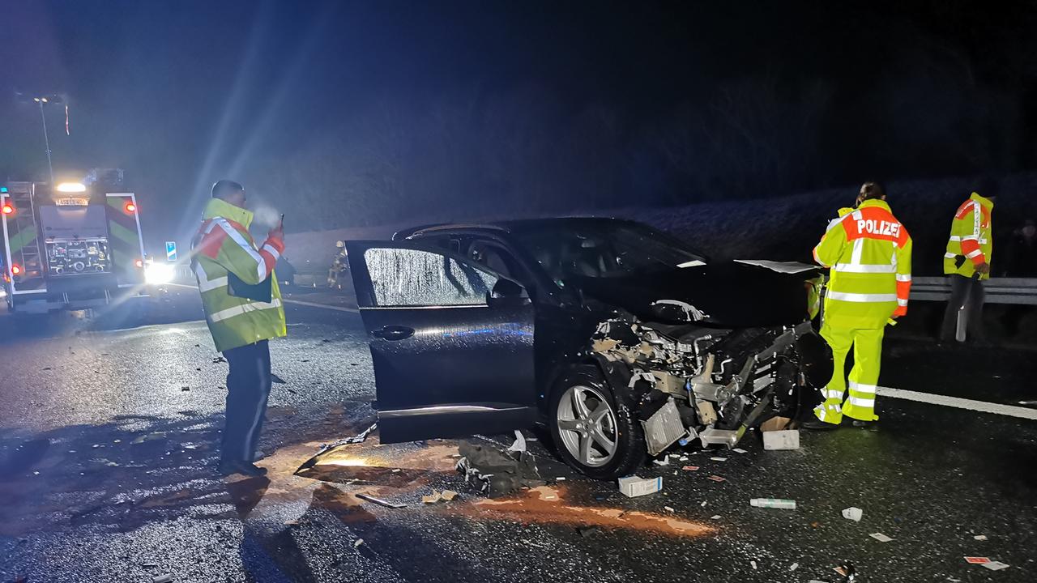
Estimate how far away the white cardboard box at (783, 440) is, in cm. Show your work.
Edge pixels: (762, 440), (799, 439)
True span ≈ 25.2 cm
Apparent span = sqrt((799 - 762)^2 + (440 - 439)^2) = 37 px
Focal length ≈ 670 px
Distance = focal length * true span / apparent span = 670 * 25.2 / 37 = 456.3 cm
